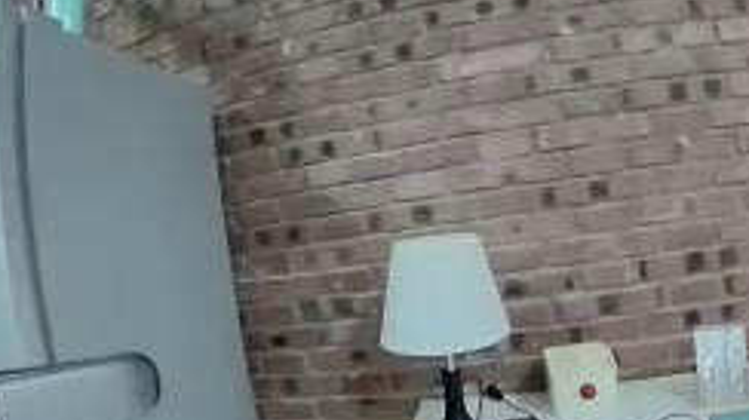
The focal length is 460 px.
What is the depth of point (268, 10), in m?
0.950
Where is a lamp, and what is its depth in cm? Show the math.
Location: (440, 311)
Opposite edges: (382, 343), (492, 343)
Size in the image = 492 − 382 = 110 px
Real size ≈ 16.4 cm
Distance = focal length × real size ÷ size in the image = 460 × 16.4 ÷ 110 = 68.6 cm
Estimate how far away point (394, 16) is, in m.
0.903
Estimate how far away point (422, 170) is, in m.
0.915
